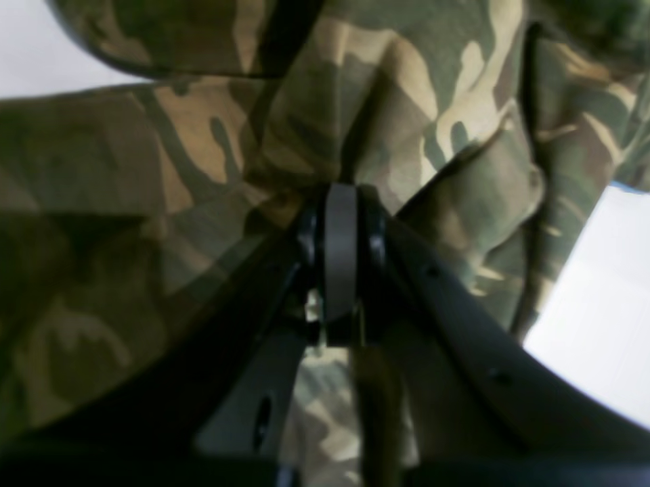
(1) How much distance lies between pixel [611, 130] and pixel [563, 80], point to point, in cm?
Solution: 3.7
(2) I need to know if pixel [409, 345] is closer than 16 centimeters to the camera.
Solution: yep
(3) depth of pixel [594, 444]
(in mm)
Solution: 44
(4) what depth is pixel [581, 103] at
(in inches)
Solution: 7.4
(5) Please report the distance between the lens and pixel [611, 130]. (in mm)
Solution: 189
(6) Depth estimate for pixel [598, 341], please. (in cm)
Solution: 25.9
